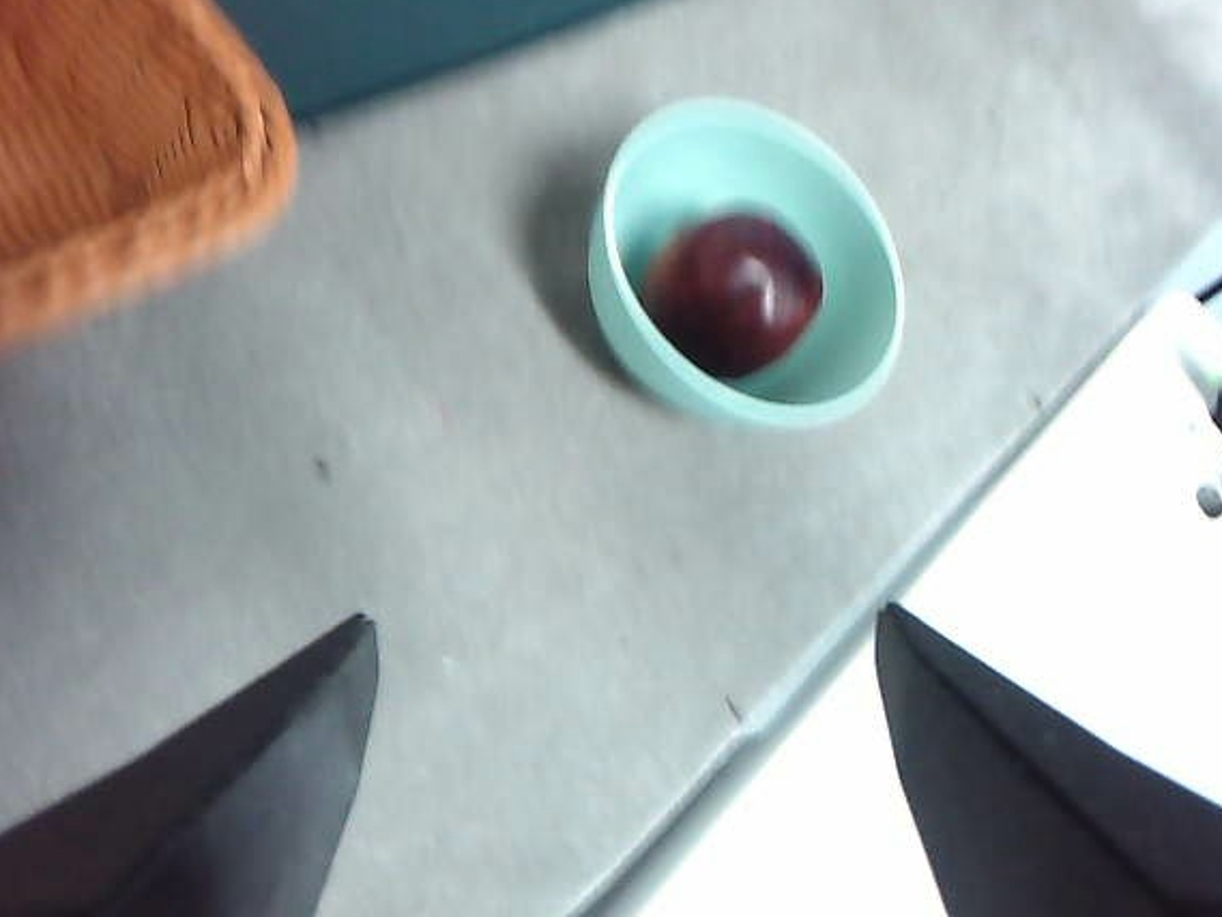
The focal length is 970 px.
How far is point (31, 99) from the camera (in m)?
0.290
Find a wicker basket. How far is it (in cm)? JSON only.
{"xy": [114, 138], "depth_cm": 28.8}
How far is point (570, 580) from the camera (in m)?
0.323
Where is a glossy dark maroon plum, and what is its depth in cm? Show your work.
Position in the image: (735, 288)
Edges: (679, 235), (790, 346)
Size in pixels = sqrt((790 - 679)^2 + (346 - 235)^2) = 157 px
Physical size: about 5.5 cm
Depth = focal length * physical size / size in pixels = 970 * 5.5 / 157 = 34.0 cm
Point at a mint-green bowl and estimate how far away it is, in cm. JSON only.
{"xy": [707, 155], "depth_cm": 37.2}
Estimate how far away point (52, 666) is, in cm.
25.3
